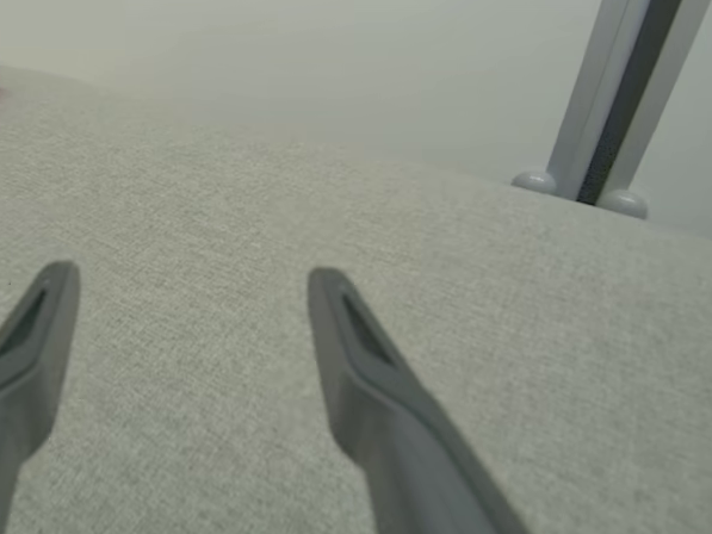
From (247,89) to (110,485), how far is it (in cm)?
62.1

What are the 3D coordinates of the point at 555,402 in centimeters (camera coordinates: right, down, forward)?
(6.0, 4.2, 20.6)

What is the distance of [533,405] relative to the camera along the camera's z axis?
0.203m

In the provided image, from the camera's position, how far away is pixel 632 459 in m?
0.193

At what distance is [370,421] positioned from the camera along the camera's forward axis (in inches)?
3.35

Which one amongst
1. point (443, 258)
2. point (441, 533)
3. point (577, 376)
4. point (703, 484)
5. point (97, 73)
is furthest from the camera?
point (97, 73)

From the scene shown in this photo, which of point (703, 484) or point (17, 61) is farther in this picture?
point (17, 61)

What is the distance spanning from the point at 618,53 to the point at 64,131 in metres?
0.472

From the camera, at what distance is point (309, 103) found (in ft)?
2.243

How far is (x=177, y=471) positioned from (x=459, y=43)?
0.535m

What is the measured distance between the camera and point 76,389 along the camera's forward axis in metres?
0.174

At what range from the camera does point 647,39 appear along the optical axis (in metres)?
0.562

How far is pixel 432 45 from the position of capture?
0.605 metres

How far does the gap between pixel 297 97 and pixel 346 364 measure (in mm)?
635

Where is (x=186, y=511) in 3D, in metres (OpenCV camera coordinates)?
(-0.044, 0.065, 0.150)

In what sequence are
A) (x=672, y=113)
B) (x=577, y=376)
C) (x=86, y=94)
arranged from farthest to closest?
1. (x=672, y=113)
2. (x=86, y=94)
3. (x=577, y=376)

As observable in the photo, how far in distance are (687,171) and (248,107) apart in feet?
1.461

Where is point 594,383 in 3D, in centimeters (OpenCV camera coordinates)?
(7.5, 3.8, 21.7)

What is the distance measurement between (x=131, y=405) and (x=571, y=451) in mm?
130

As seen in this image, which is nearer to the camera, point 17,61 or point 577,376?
point 577,376

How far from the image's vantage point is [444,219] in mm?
300

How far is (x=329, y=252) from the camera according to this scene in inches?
10.14

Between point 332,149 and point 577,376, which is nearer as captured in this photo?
point 577,376
